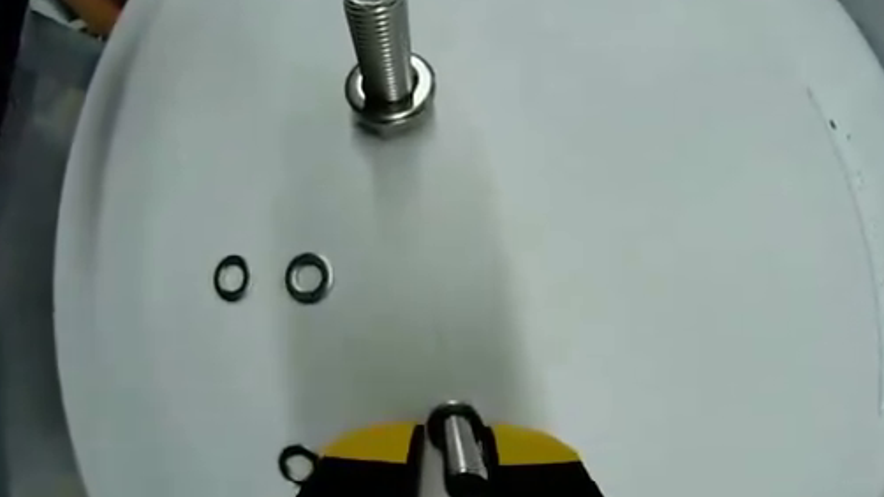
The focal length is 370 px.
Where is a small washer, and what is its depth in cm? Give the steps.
Location: (309, 259)
Opposite edges: (309, 252), (309, 304)
Apparent span = 304 - 252 = 52 px
Actual span ≈ 1.9 cm
Depth = focal length * actual span / apparent span = 370 * 1.9 / 52 = 13.5 cm
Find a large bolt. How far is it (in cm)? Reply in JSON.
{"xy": [391, 83], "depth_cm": 12.1}
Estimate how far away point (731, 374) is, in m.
0.13
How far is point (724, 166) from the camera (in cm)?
14.7
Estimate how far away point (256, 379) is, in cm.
12.8
